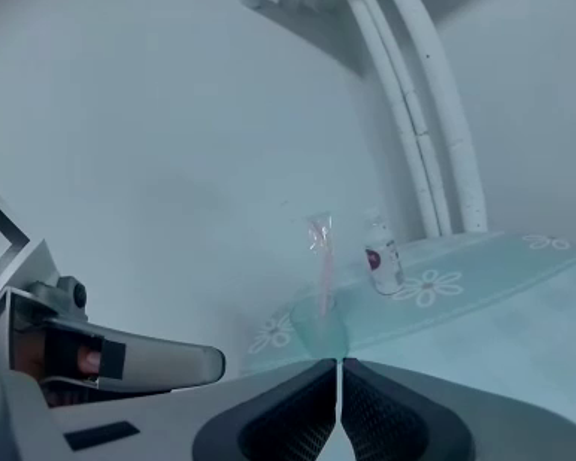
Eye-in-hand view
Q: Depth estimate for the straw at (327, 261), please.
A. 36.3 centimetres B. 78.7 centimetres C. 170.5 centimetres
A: A
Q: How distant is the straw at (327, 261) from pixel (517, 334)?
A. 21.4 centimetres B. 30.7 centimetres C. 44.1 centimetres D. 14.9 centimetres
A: B
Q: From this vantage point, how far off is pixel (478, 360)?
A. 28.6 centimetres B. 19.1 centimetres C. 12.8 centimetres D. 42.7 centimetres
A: B
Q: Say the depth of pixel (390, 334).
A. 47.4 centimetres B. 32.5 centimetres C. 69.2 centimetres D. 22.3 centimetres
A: B
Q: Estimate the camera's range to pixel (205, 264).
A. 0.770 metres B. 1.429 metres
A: A
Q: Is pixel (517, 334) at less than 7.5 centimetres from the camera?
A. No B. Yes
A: A
